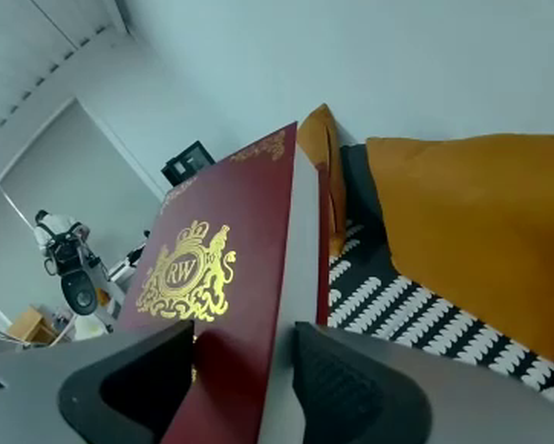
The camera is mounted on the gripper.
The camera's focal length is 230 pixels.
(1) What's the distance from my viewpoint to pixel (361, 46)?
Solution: Depth: 491 mm.
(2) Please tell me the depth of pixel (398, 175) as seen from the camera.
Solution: Depth: 492 mm.
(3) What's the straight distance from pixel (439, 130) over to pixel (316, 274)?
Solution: About 585 mm.
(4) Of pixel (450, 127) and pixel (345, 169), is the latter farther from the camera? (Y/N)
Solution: Y.
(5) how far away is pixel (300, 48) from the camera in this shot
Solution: It's roughly 650 mm from the lens.
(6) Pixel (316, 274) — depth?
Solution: Roughly 121 mm from the viewpoint.
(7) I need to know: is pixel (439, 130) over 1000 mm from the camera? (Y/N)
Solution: N.
